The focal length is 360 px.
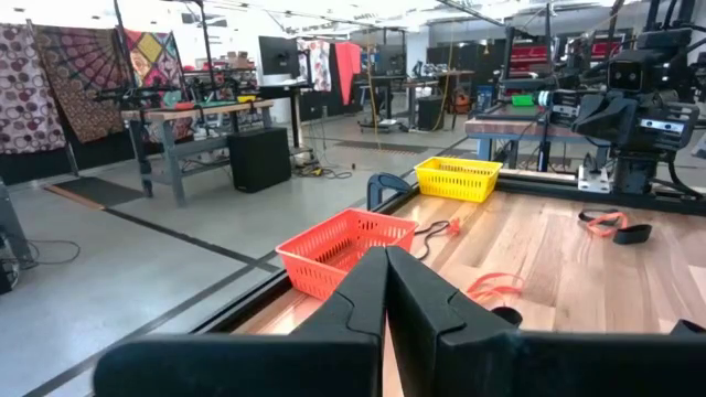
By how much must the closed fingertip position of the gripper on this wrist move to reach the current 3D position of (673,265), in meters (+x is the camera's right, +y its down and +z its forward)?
(0.389, 0.061, 0.333)

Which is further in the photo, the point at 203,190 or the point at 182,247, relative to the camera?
the point at 203,190

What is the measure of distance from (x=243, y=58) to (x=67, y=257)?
9.100 ft

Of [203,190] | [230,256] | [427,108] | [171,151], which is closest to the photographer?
[230,256]

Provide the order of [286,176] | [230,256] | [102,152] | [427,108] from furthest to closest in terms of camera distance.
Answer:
1. [427,108]
2. [102,152]
3. [286,176]
4. [230,256]

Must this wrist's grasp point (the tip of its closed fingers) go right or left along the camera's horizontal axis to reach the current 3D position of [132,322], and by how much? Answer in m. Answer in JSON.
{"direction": "left", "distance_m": 1.084}

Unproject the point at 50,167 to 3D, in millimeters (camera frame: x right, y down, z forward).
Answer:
(-3305, -373, 3828)

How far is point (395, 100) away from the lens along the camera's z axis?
18.202ft

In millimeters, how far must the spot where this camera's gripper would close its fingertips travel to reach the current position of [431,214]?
537

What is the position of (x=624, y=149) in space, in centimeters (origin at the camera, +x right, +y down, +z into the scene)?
(46.8, -9.0, 61.4)

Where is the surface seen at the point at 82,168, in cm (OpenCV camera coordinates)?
(-315.3, -38.5, 408.4)

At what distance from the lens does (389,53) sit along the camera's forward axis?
16.514ft

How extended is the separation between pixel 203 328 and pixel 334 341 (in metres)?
0.354

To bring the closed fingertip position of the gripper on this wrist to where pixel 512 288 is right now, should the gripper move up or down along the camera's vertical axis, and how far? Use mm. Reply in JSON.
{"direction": "down", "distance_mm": 80}

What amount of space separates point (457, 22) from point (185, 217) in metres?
4.382

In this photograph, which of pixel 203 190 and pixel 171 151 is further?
pixel 203 190

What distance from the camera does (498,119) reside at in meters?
1.766

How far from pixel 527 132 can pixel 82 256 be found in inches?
111.15

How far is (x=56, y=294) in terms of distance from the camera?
1.961 m

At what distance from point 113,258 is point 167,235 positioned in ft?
1.292

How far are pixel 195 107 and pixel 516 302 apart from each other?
3284mm

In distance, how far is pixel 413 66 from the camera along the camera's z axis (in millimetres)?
5197

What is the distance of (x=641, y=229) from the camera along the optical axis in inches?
19.73

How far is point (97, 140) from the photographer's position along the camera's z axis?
163.01 inches

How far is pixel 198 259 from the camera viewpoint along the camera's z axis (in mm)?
2302

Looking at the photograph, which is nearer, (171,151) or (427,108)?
(171,151)

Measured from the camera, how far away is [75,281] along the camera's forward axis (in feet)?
6.826
